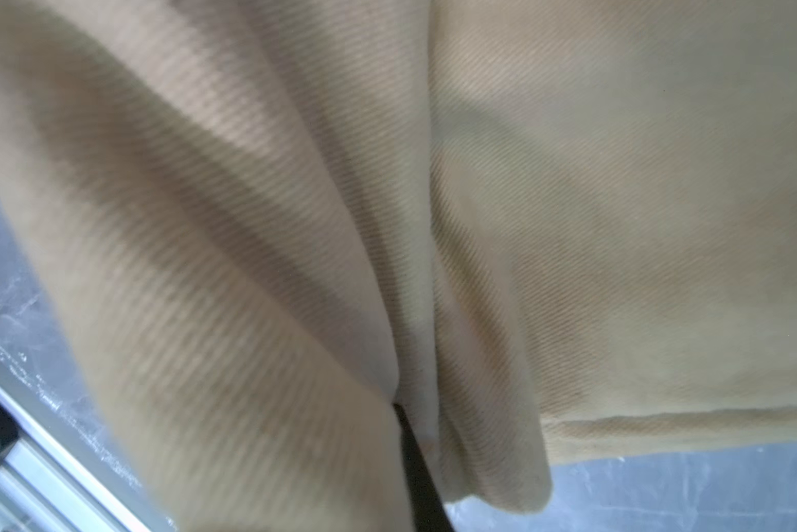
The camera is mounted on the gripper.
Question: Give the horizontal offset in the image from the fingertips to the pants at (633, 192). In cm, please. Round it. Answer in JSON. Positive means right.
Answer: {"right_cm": 8}

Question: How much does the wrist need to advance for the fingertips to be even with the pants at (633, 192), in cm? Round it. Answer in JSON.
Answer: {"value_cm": 3}

